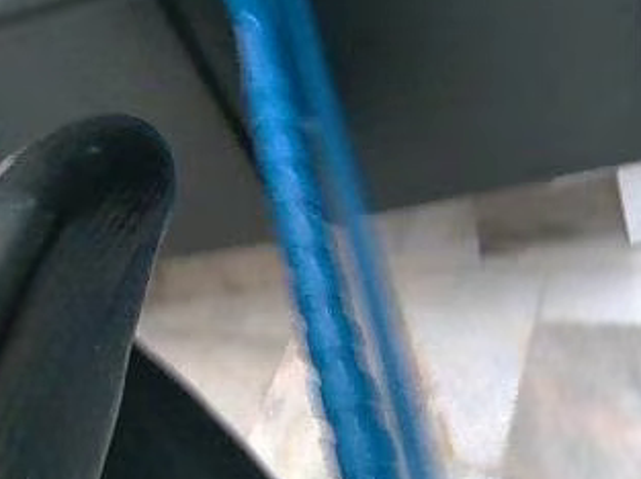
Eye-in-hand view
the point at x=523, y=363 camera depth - 106.0 cm
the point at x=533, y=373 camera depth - 104.1 cm
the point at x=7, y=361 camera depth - 6.5 cm
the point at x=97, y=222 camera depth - 8.0 cm
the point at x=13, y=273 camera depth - 6.8 cm
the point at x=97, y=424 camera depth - 7.7 cm
